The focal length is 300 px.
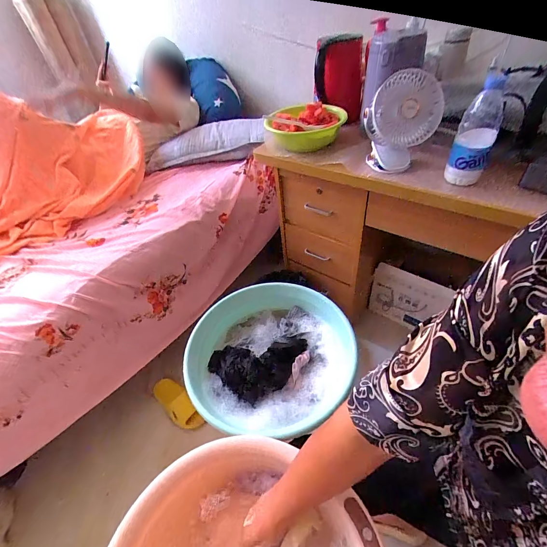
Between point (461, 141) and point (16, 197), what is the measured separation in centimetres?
134.6

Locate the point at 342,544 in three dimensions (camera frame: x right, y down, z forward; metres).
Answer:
(0.095, 0.377, 0.413)

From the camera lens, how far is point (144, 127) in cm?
135.3

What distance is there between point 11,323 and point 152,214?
512 mm

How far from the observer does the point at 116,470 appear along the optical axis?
3.680ft

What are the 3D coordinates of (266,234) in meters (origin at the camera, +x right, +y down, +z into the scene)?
(-0.032, -0.181, 1.369)

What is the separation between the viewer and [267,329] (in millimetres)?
738

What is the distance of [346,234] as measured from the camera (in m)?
1.10

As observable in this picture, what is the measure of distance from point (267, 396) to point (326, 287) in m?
0.72

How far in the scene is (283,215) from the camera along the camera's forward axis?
1147 mm

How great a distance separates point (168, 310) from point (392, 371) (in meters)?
0.87

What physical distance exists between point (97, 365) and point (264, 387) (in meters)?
0.61

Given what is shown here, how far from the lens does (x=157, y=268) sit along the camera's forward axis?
0.98 m

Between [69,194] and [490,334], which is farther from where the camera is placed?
[69,194]

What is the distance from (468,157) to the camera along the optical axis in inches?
25.06

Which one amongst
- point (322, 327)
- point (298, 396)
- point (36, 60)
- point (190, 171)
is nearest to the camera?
point (298, 396)

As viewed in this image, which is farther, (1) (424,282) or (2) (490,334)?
(1) (424,282)

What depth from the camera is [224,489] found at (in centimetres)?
48.5

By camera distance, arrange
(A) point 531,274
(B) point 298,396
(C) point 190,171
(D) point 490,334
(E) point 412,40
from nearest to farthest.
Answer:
1. (A) point 531,274
2. (D) point 490,334
3. (B) point 298,396
4. (E) point 412,40
5. (C) point 190,171

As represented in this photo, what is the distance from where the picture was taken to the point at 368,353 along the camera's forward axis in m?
1.20

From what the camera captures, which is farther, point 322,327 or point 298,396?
point 322,327

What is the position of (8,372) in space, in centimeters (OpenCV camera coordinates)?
(-62.7, 23.4, 70.5)

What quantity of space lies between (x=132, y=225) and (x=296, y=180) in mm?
578
